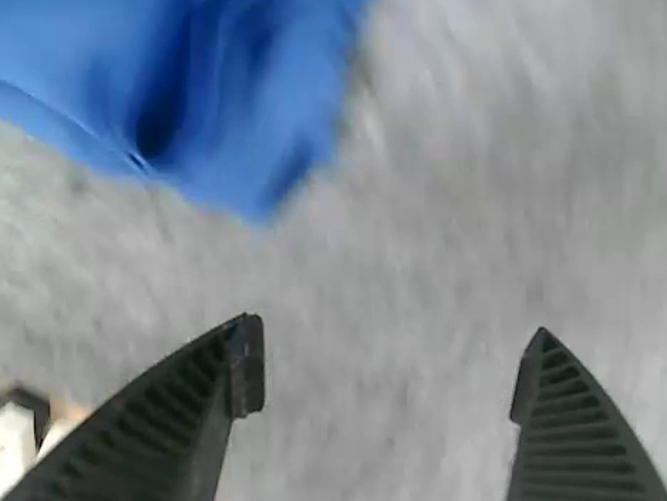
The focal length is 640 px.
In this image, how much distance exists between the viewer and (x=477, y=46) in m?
0.213

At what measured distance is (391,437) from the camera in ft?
0.848

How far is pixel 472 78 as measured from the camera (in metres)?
0.217

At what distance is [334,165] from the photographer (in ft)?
0.722

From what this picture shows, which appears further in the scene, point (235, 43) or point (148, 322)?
point (148, 322)

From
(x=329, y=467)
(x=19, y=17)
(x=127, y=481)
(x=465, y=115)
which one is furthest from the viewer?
(x=329, y=467)

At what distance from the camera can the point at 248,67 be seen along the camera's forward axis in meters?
0.187

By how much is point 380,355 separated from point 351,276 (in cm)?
3.4

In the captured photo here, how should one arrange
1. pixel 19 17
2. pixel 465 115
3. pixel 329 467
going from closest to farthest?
1. pixel 19 17
2. pixel 465 115
3. pixel 329 467

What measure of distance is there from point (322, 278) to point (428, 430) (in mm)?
79

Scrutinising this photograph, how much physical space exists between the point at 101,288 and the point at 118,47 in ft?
0.271

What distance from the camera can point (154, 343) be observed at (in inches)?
9.16

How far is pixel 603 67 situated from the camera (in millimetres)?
221

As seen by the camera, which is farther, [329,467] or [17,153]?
[329,467]

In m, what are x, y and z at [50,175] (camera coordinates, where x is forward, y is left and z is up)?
(0.209, 0.094, 0.025)

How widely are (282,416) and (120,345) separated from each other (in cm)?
6.7

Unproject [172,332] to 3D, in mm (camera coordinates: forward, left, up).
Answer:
(232, 58, -30)

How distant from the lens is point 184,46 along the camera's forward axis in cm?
19.6

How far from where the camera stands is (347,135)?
0.712 ft

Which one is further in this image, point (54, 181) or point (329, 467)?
point (329, 467)

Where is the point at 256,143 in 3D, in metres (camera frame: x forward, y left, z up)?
(0.183, 0.022, 0.031)

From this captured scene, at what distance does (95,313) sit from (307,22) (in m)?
0.124

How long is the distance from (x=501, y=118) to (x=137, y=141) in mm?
122
